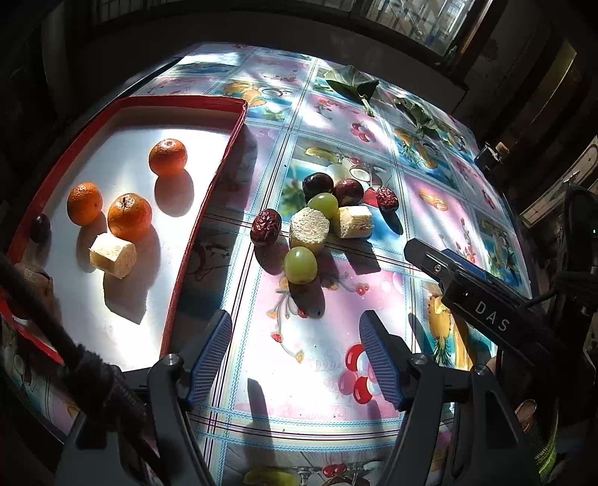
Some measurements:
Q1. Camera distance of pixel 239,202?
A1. Maybe 18.5 cm.

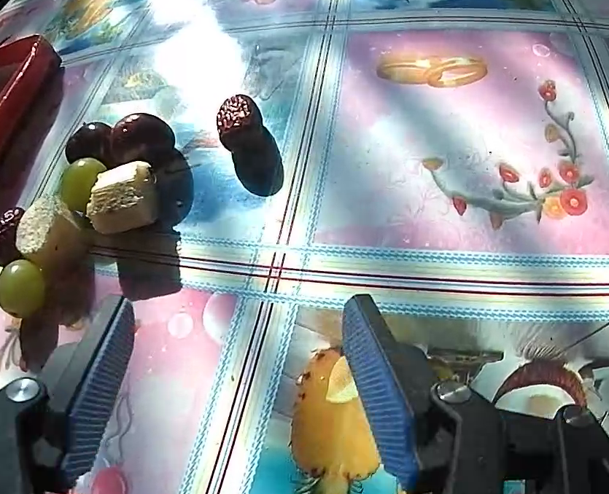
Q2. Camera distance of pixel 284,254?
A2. Maybe 16.3 cm.

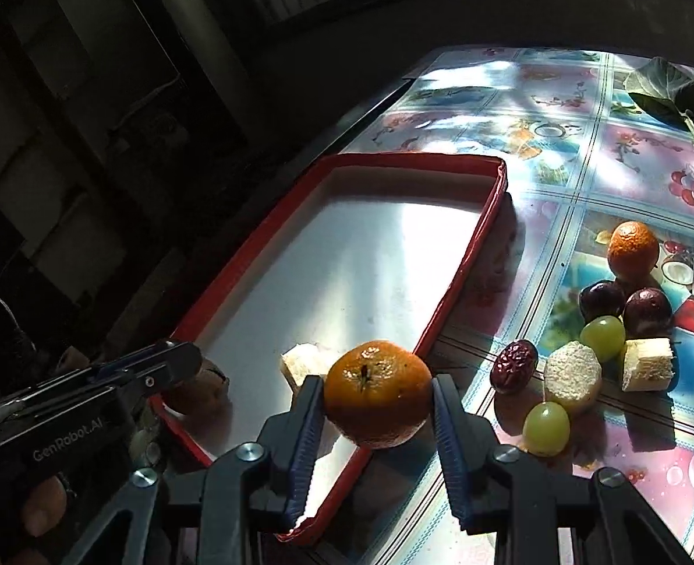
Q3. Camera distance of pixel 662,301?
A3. Maybe 13.0 cm.

